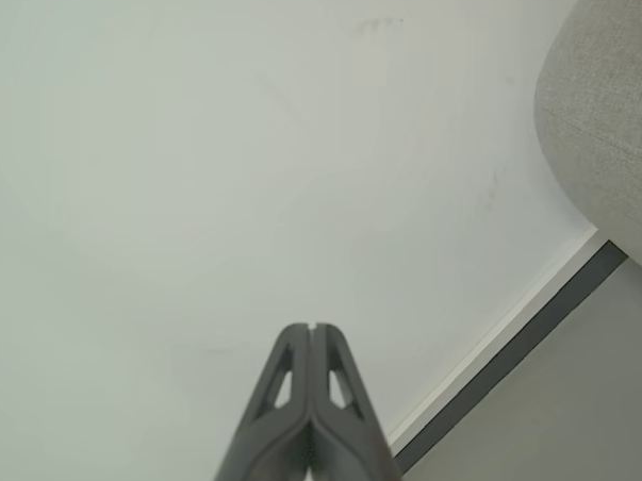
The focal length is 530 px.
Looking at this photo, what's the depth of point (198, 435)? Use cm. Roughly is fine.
Looks like 75 centimeters.
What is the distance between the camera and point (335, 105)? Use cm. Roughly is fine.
About 57 centimeters from the camera.
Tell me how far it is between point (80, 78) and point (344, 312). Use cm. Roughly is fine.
My estimate is 40 centimeters.
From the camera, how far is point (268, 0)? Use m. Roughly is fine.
Its depth is about 0.52 meters.
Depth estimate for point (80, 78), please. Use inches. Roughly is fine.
Estimated at 21 inches.
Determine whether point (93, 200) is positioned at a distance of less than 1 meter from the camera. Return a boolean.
True
